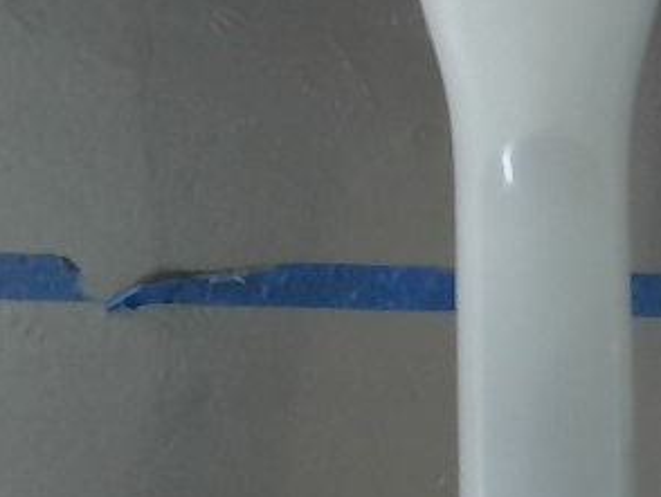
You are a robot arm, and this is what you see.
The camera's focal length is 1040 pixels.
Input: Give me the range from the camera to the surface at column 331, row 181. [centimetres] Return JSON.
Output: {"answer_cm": 20.4}
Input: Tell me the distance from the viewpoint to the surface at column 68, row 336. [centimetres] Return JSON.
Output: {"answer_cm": 21.9}
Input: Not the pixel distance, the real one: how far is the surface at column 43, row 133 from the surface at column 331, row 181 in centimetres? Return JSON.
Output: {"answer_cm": 5.4}
